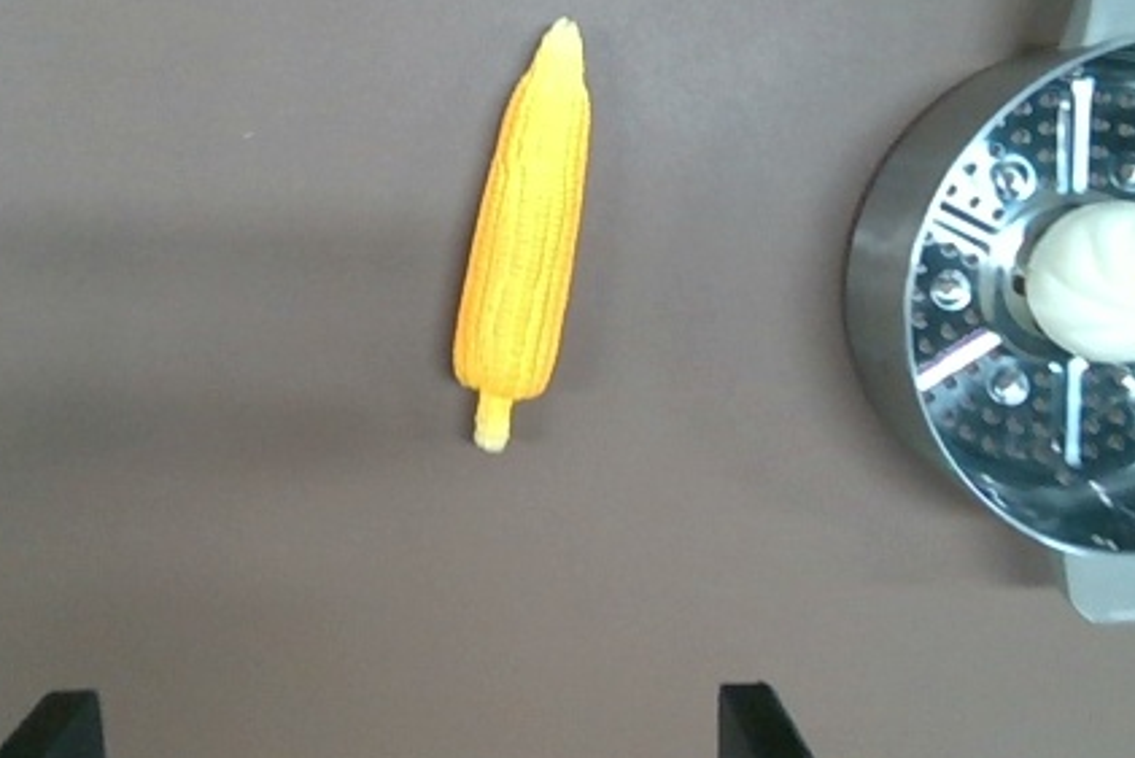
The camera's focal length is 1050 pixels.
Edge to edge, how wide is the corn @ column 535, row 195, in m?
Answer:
Around 0.047 m.
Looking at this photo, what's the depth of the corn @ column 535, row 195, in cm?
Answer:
Around 48.3 cm.
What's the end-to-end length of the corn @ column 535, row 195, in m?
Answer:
Around 0.211 m.
